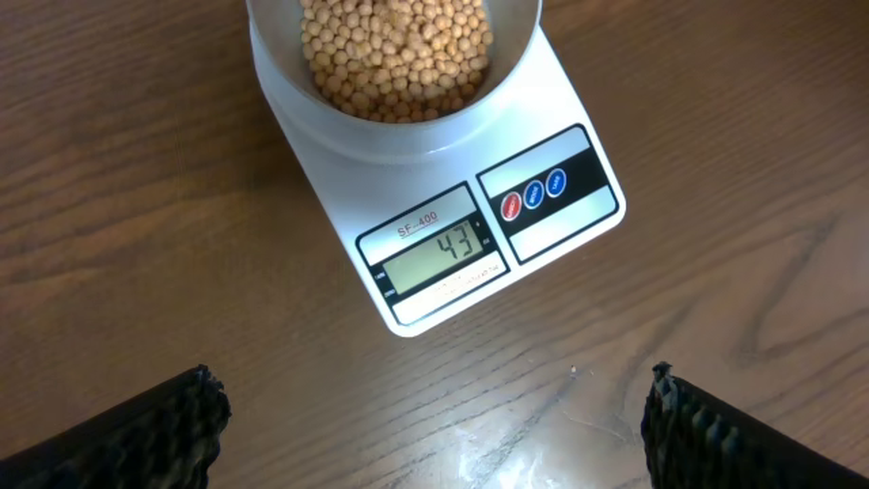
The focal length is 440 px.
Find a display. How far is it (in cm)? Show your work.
Pixel: (448, 249)
Edges: (390, 278), (475, 235)
Size in pixels = √((475 - 390)² + (278 - 235)²) = 95 px
Physical size ≈ 5.1 cm
Distance = focal length · physical size / size in pixels = 440 · 5.1 / 95 = 23.6 cm
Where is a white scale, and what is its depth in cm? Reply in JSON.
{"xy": [456, 219], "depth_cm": 23.7}
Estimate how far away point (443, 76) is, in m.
0.209
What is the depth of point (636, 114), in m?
0.271
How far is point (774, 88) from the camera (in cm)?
28.0
